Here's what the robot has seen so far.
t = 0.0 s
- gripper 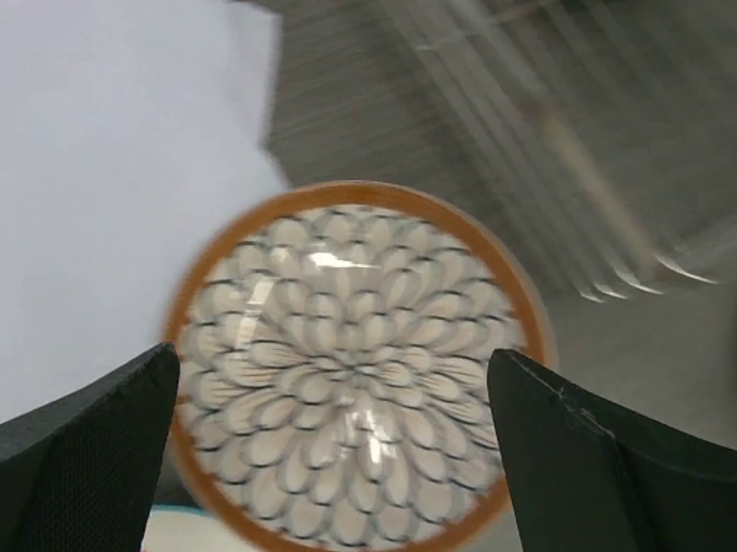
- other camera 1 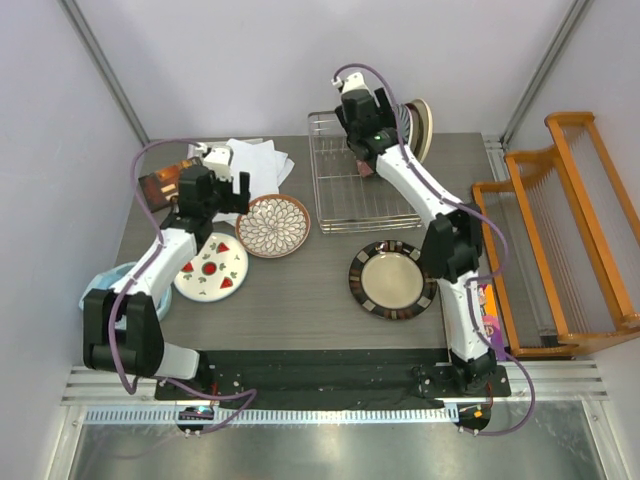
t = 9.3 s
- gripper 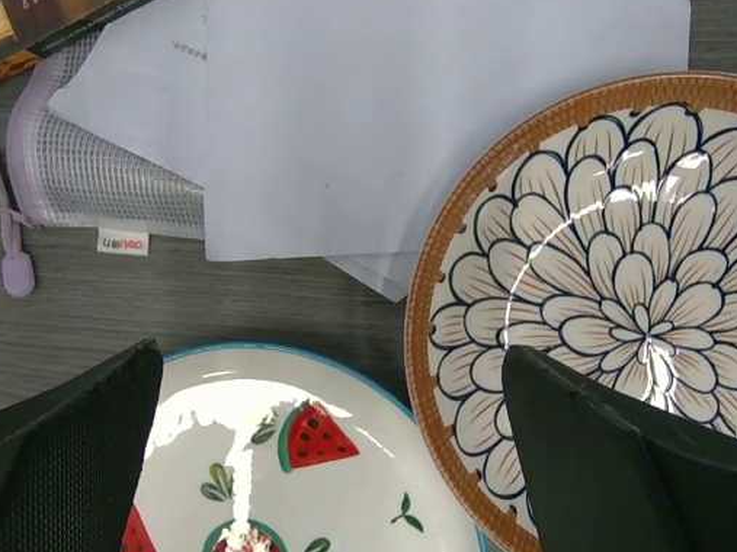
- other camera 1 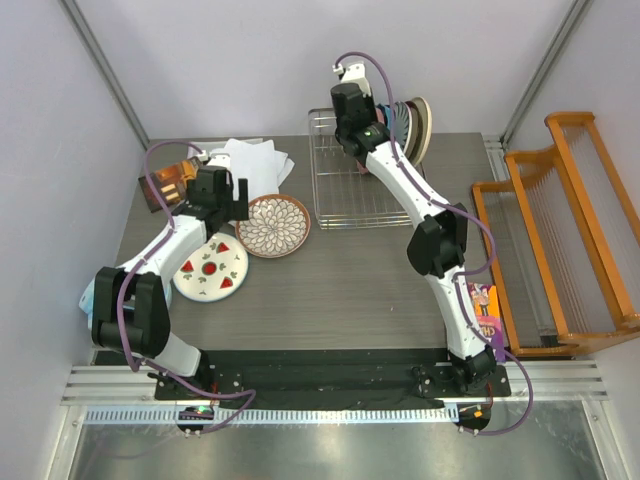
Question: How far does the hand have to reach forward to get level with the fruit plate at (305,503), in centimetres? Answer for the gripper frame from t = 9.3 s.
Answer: Approximately 0.8 centimetres

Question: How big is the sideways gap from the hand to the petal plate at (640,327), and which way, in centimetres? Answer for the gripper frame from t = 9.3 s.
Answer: 12.6 centimetres right

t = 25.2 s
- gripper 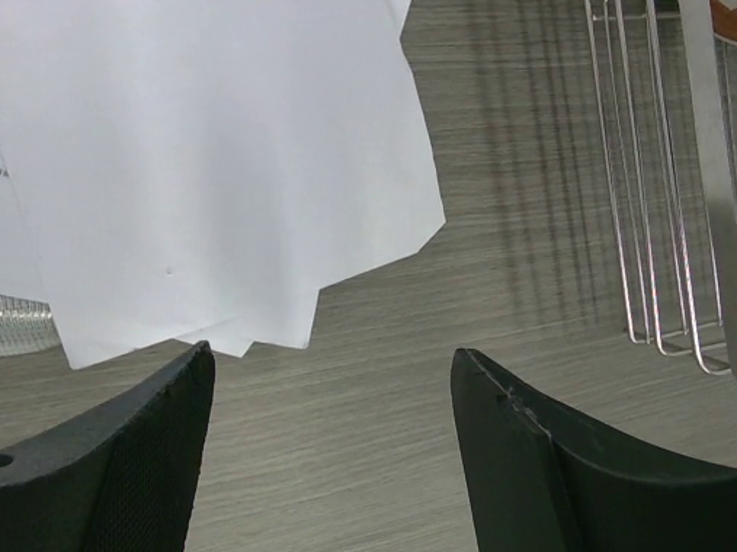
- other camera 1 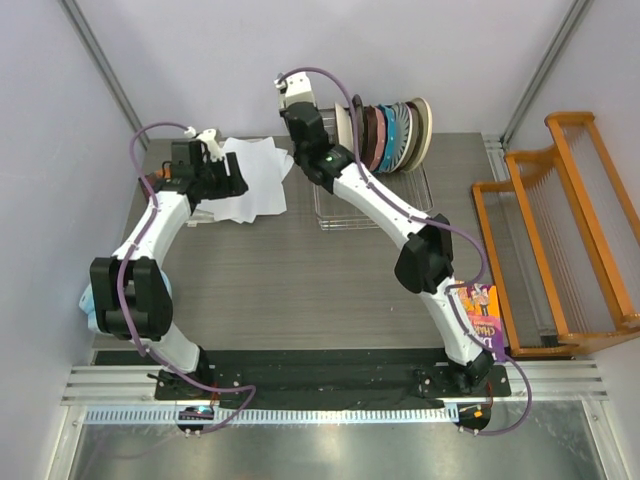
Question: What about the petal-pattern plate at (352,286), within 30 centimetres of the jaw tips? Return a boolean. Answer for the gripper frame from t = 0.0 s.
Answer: True

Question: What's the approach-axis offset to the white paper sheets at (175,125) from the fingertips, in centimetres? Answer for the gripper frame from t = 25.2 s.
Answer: Approximately 15.4 centimetres

